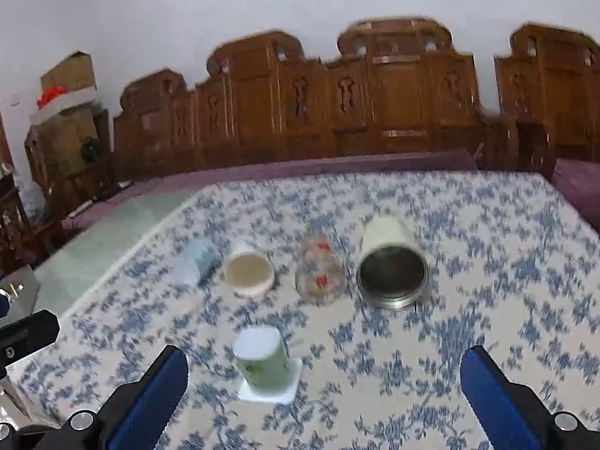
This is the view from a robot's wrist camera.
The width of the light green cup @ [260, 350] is 5.1 cm.
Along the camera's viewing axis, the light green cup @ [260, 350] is 30.7 cm out.
